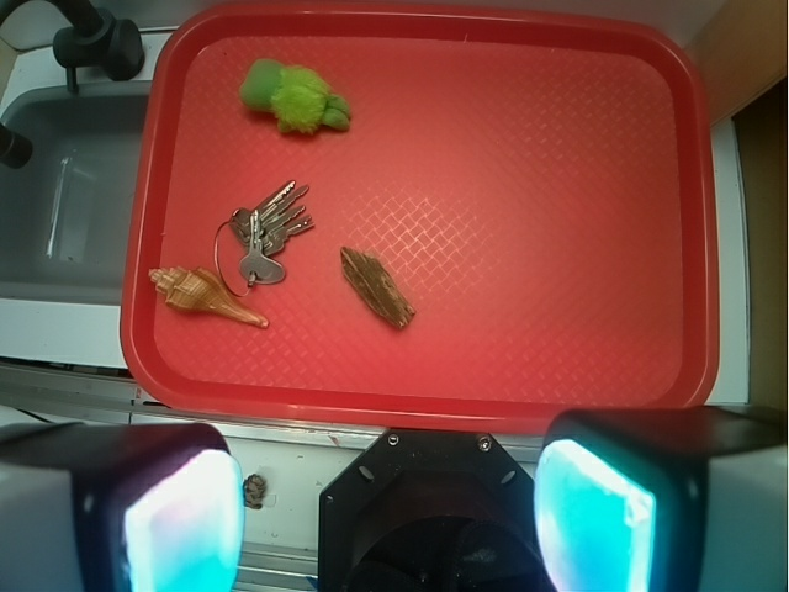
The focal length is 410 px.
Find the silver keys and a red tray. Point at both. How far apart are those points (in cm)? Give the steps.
Silver keys: pixel (265, 230), depth ≈ 29.2 cm
Red tray: pixel (555, 185), depth ≈ 29.3 cm
Offset across the image ≈ 21.3 cm
Depth offset = 29.3 − 29.2 = 0.1 cm
Distance = √(offset across the image² + depth offset²) = √(21.3² + 0.1²) = 21.3 cm
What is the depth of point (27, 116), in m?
0.329
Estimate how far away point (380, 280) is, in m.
0.276
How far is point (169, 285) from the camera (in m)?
0.273
